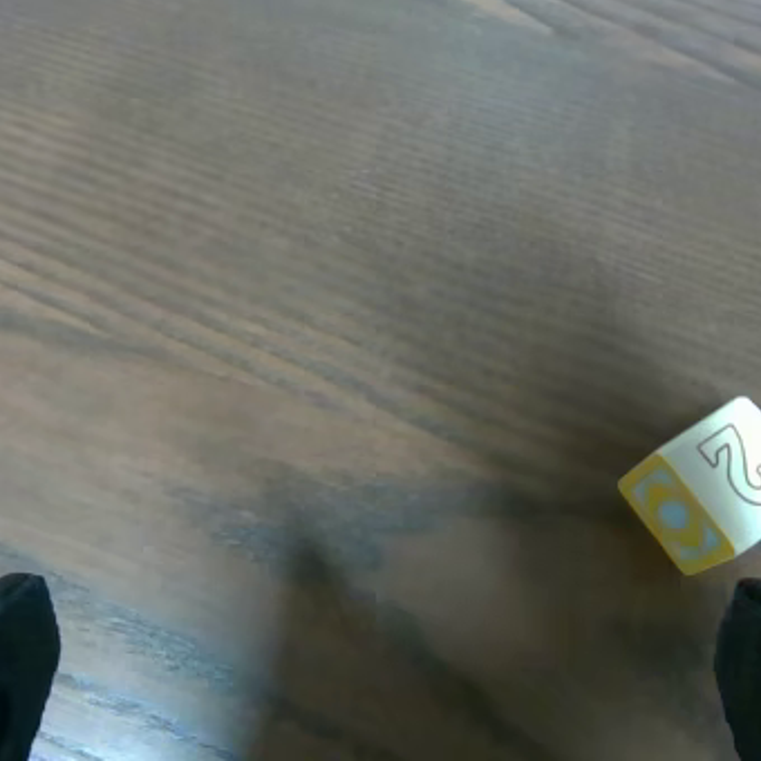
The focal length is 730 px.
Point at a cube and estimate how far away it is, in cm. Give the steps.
Position in the image: (726, 482)
Endpoints: (683, 434), (757, 537)
Apparent size = √((757 - 683)² + (537 - 434)²) = 127 px
Actual size ≈ 2.8 cm
Depth = focal length · actual size / apparent size = 730 · 2.8 / 127 = 16.1 cm
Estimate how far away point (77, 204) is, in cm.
23.6
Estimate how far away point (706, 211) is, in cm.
24.8
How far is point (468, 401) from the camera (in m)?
0.212
